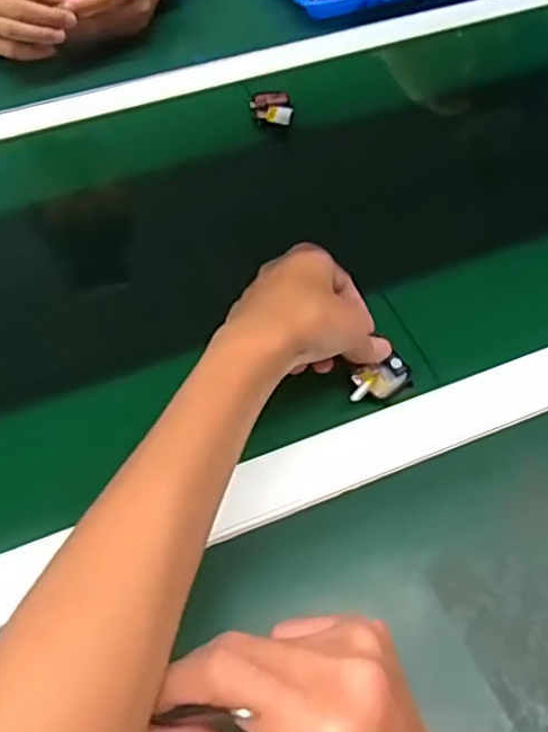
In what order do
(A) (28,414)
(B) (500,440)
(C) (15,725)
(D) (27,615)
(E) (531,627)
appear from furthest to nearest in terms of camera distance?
(A) (28,414) → (B) (500,440) → (E) (531,627) → (D) (27,615) → (C) (15,725)

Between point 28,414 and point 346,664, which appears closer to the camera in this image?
point 346,664

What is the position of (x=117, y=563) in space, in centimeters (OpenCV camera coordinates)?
(-5.7, 7.2, 25.3)

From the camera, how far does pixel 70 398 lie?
0.568 meters

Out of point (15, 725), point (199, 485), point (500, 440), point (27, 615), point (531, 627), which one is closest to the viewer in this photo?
point (15, 725)

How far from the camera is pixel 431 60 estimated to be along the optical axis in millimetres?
892

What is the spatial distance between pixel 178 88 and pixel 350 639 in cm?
78.8

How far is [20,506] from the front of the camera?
0.524 metres

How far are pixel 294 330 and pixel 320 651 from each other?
148 mm

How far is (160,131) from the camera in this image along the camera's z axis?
3.064 feet

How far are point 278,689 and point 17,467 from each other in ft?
1.122

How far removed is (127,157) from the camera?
95.5 cm

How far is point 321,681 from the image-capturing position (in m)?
0.255

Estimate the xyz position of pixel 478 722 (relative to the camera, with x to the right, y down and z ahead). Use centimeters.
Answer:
(10.0, 17.3, 34.0)

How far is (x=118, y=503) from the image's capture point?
10.64 inches

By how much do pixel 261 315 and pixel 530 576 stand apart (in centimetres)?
20.7

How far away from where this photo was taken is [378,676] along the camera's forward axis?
0.262 metres

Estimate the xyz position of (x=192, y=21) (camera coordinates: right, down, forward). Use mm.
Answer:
(-93, -394, 753)

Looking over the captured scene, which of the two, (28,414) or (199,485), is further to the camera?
(28,414)

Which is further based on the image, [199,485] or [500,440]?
[500,440]

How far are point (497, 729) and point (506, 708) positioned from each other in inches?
0.43

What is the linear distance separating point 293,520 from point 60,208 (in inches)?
35.39

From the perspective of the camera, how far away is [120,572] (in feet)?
0.824
